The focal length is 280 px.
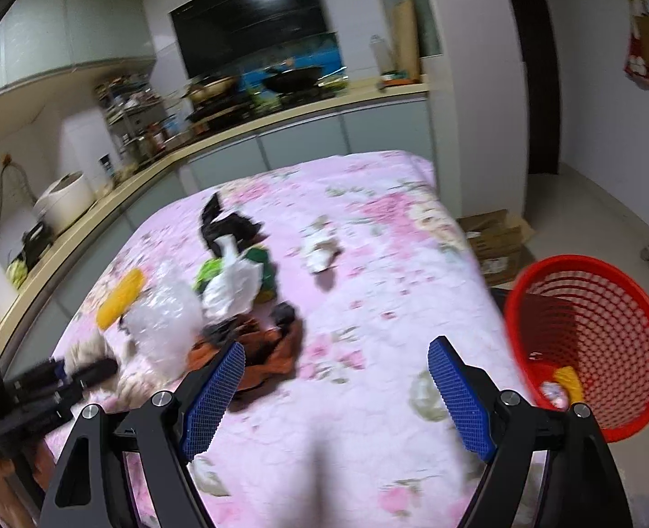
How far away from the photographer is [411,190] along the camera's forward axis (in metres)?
0.374

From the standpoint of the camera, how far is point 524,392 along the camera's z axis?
0.438ft

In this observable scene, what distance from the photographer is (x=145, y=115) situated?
1233 mm

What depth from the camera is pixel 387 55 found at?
1.176 m

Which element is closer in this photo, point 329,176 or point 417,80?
point 329,176

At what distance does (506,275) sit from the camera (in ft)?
3.207

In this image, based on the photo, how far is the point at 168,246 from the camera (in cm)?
44.7

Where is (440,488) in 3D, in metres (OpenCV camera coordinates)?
(0.062, 0.122, 0.105)

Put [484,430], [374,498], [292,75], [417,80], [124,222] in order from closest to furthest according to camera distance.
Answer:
[484,430] < [374,498] < [124,222] < [417,80] < [292,75]

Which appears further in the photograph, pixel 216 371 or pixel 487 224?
pixel 487 224

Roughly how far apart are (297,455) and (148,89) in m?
1.932

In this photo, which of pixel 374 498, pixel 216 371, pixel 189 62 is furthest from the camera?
pixel 189 62

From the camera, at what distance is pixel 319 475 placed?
0.426 ft

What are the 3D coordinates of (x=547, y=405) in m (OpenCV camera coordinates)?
(0.150, 0.095, 0.125)

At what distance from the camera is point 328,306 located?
0.240 m

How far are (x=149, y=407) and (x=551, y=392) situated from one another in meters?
0.398

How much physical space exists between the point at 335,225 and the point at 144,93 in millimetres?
1675

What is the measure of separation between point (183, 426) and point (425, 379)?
14.8cm

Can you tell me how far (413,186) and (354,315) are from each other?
0.243 metres

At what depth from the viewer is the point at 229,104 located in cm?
111.0

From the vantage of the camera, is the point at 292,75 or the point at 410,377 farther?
the point at 292,75

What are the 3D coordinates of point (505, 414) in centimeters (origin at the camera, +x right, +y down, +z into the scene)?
(5.2, 4.3, 5.9)

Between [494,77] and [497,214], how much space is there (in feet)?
1.827
